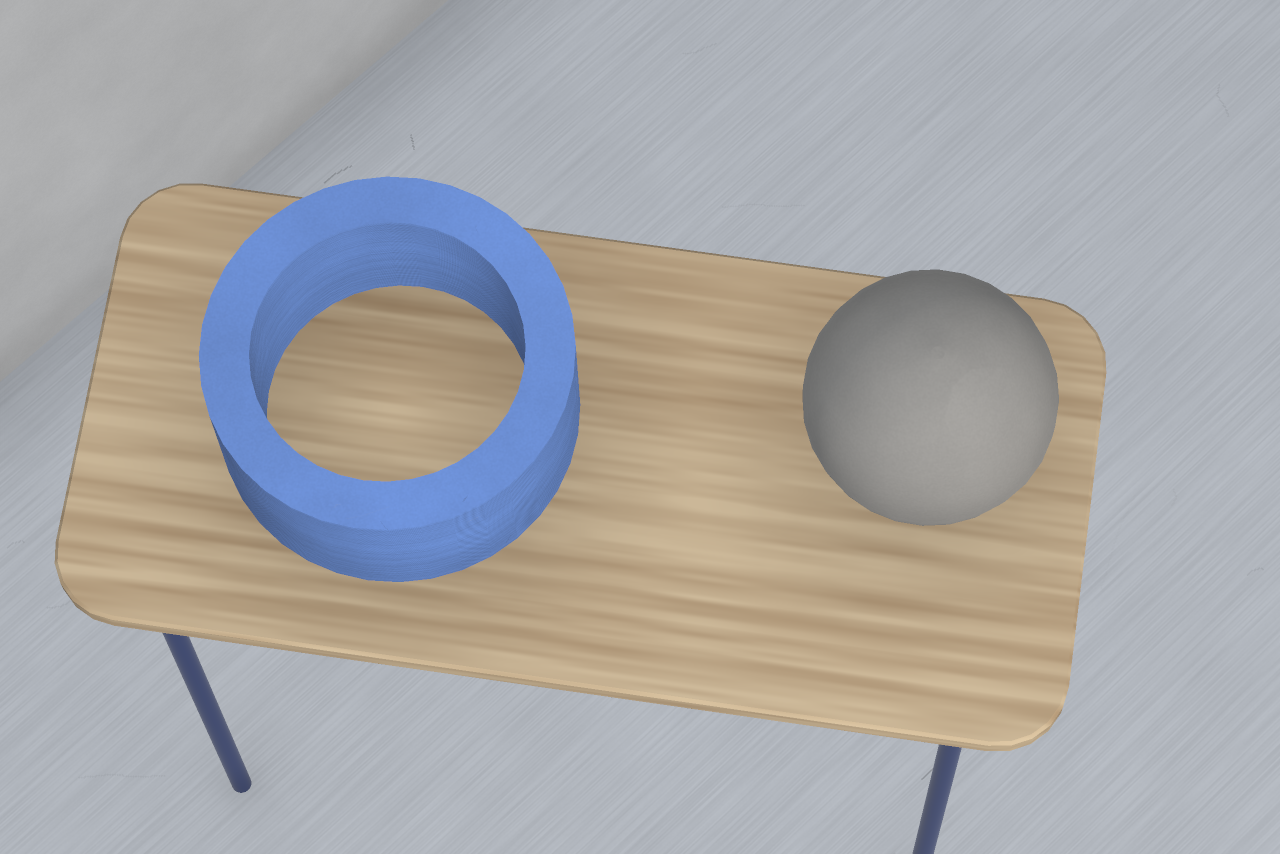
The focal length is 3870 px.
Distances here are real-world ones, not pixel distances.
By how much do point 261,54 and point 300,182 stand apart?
0.076 metres

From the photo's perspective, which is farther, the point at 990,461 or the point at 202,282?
the point at 202,282

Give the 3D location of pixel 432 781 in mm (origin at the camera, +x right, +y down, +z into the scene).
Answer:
(-70, 120, 1312)

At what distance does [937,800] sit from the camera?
1178 millimetres

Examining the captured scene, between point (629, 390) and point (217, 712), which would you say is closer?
point (629, 390)

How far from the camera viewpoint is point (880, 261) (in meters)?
1.374

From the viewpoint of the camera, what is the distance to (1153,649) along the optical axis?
1.325 metres

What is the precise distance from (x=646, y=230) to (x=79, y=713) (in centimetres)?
26.3

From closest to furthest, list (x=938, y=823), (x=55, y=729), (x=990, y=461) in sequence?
(x=990, y=461) → (x=938, y=823) → (x=55, y=729)

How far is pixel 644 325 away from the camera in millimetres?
1113

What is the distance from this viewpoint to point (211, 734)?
1240 mm

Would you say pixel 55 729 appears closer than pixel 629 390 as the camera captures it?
No

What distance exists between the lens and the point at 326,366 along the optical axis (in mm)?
1110

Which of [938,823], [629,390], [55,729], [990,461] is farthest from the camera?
[55,729]

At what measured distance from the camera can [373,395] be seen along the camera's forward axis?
1.107m

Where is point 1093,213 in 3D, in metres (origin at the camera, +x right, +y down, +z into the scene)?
(0.162, -0.076, 1.379)

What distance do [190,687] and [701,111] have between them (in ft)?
1.068

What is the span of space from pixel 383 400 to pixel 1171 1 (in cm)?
42.7

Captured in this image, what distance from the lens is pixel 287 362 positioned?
1111mm

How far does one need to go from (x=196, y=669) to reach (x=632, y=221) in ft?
0.941

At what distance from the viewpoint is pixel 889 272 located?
1372 millimetres

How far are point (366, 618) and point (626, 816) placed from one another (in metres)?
0.246

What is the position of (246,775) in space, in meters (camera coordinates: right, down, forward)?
(-0.132, 0.117, 1.299)
